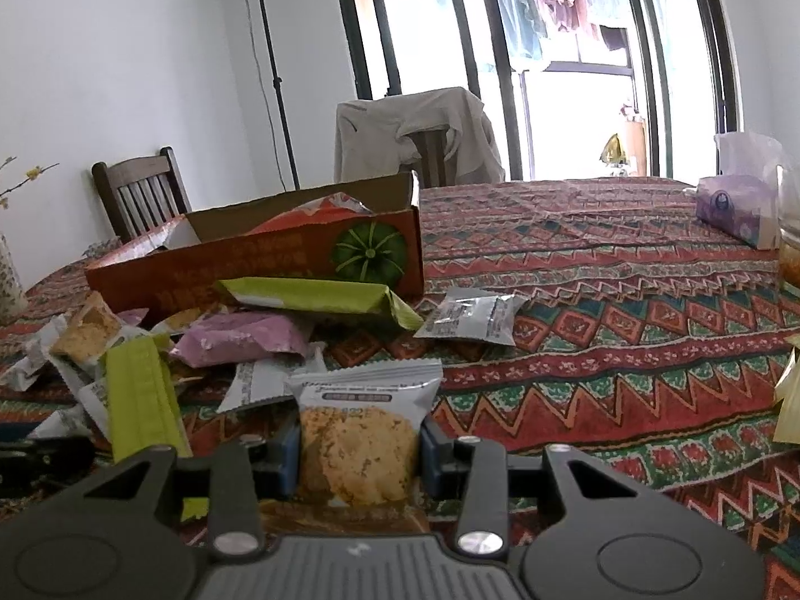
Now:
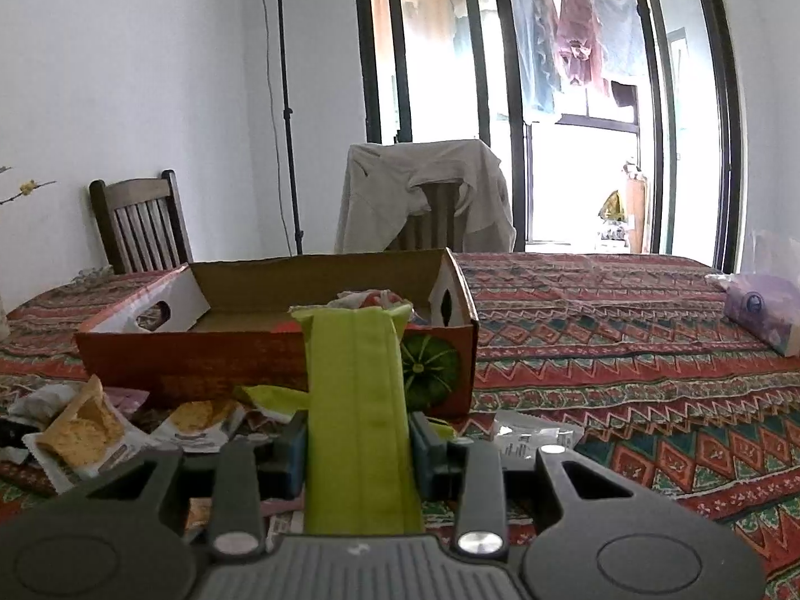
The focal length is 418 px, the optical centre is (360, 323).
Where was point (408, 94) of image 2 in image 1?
[394, 53]
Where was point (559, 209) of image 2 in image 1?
[560, 155]
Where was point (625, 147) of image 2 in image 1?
[621, 90]
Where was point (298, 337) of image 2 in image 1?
[267, 236]
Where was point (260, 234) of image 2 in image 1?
hidden
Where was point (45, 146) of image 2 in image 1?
[45, 137]
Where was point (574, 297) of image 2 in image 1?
[544, 210]
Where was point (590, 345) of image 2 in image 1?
[550, 242]
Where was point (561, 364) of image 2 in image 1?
[519, 256]
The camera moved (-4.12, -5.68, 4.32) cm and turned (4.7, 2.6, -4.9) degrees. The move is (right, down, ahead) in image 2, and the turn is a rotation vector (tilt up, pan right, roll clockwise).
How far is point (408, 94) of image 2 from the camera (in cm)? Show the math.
Same point in image 1: (394, 53)
Lens distortion: too large to triangulate
Estimated depth ≈ 184.3 cm
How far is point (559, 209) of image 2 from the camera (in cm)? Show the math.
Same point in image 1: (560, 155)
Lens distortion: too large to triangulate
Estimated depth ≈ 332.9 cm
